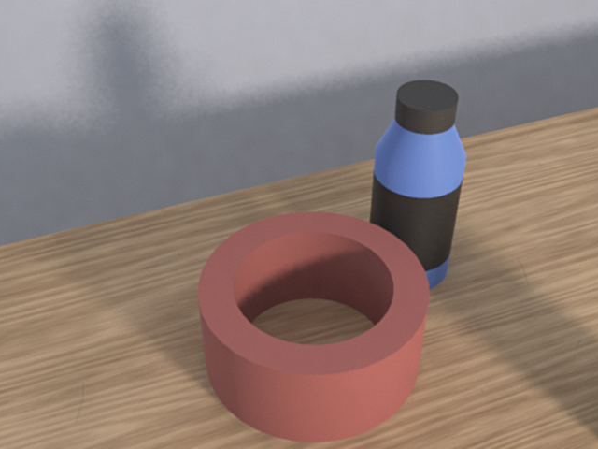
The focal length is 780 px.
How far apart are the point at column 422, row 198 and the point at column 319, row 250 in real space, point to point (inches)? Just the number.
2.4
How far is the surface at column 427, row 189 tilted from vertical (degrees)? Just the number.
0
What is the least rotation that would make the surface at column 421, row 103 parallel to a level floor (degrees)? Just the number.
0
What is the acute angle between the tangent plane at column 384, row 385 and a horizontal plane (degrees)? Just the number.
90
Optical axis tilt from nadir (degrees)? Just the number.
50
